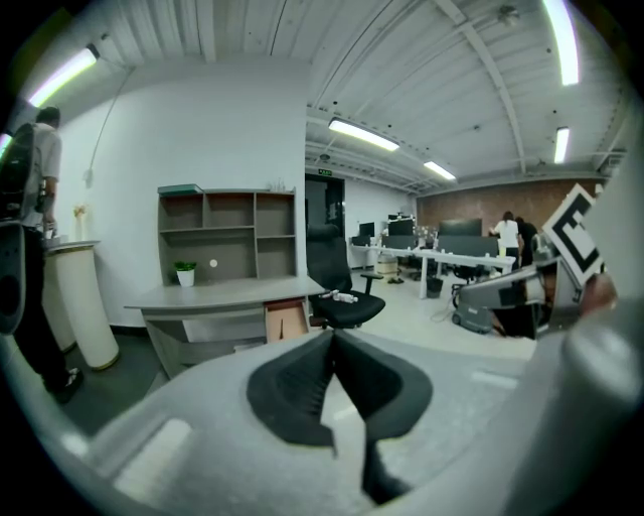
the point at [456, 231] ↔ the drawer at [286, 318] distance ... 2.23m
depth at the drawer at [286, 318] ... 0.70m
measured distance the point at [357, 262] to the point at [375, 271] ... 1.00m
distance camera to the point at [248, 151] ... 0.85m
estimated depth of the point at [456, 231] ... 1.66m
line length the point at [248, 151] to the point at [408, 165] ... 3.63m
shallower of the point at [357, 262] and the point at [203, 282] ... the point at [203, 282]
